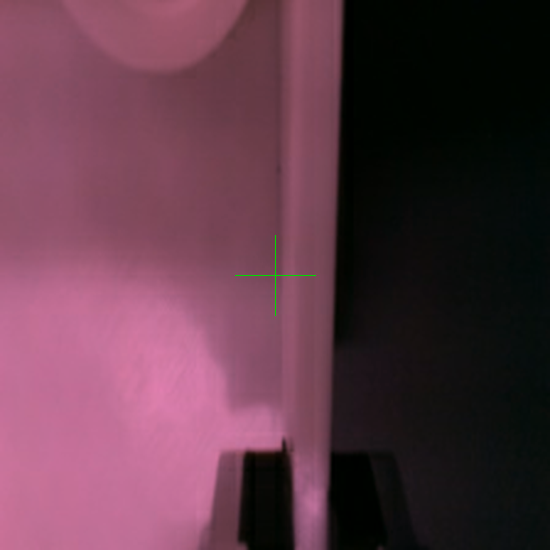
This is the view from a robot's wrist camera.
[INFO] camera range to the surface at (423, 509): 4.5 inches
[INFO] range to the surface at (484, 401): 4.3 inches
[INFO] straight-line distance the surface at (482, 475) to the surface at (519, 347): 0.9 inches
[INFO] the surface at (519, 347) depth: 4.2 inches
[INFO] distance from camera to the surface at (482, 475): 4.5 inches
